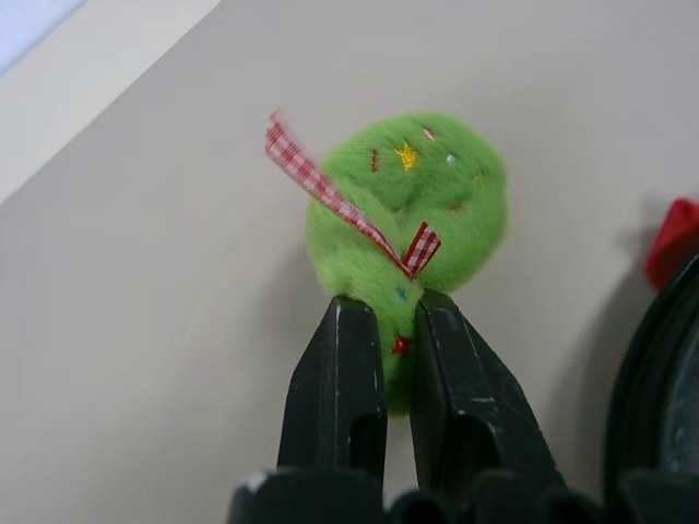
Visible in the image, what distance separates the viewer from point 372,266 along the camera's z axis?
0.090 meters

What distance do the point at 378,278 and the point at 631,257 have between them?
0.104 metres

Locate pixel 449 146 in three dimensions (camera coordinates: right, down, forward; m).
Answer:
(0.025, -0.029, 0.108)

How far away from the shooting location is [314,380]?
70 mm

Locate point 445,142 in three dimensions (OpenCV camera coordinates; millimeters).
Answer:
(24, -31, 108)

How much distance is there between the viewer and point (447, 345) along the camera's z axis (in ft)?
0.240

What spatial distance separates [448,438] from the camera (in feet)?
0.210

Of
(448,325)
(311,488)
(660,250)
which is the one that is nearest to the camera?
(311,488)

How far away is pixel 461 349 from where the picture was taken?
73mm

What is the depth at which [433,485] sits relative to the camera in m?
0.069

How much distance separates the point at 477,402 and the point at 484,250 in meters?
0.051

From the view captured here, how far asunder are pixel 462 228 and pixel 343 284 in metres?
0.035

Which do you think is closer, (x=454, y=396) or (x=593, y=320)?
(x=454, y=396)

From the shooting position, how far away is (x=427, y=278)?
0.100 meters

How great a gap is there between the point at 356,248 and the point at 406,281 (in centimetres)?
1.3

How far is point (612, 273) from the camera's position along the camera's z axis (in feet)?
0.466

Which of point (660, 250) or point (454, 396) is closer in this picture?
point (454, 396)

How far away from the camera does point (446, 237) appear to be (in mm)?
102

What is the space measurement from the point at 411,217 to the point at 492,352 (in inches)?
1.64

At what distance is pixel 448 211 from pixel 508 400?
52mm

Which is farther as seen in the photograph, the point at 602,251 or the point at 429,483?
the point at 602,251

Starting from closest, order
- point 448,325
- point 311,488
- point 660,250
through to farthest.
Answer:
point 311,488 → point 448,325 → point 660,250

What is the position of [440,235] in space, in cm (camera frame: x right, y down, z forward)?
(2.2, -0.7, 10.2)
